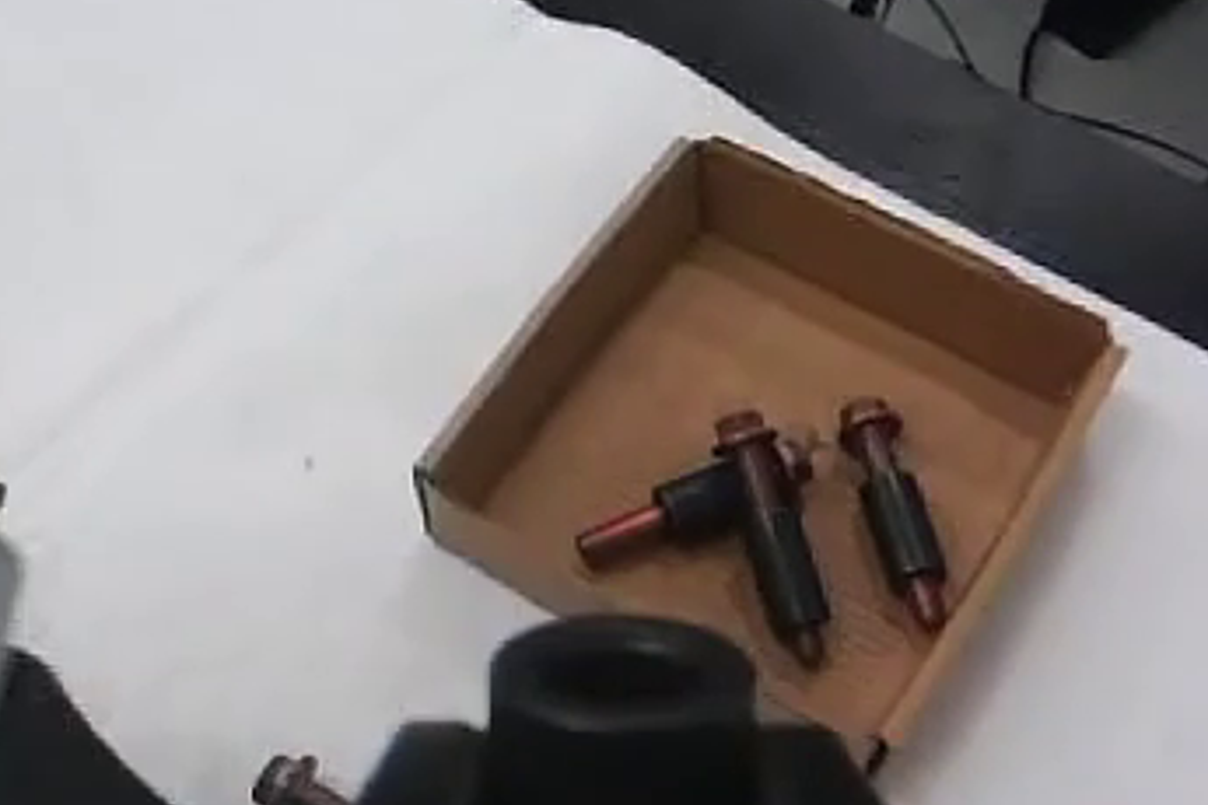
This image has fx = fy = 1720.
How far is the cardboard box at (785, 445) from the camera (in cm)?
49.2
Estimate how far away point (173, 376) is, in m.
0.543
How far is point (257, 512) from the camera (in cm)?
51.7
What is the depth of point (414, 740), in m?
0.112
